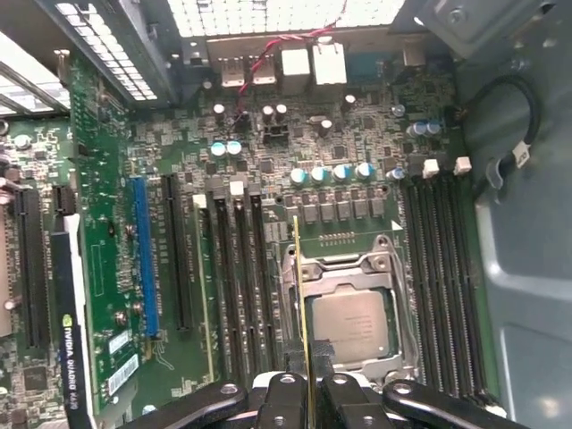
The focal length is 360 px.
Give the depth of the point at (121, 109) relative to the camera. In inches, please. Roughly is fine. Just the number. 8
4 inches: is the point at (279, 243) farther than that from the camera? yep
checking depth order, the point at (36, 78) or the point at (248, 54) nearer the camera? point at (36, 78)
